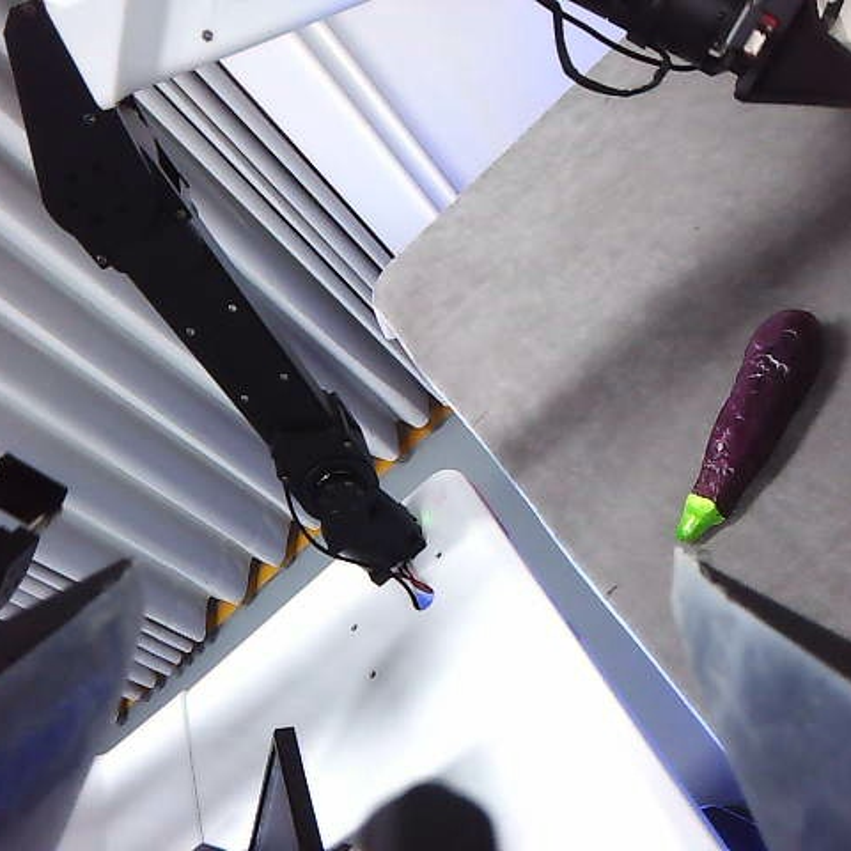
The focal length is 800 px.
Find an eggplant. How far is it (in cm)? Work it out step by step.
Pixel: (777, 373)
Endpoints: (691, 541), (805, 313)
Span in the image = √((805 − 691)² + (541 − 313)²) = 255 px
Physical span ≈ 16.4 cm
Distance from the camera = focal length × physical span / span in the image = 800 × 16.4 / 255 = 51.5 cm
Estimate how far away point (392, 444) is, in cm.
192.6
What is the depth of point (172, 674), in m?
1.99
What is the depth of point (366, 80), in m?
1.44
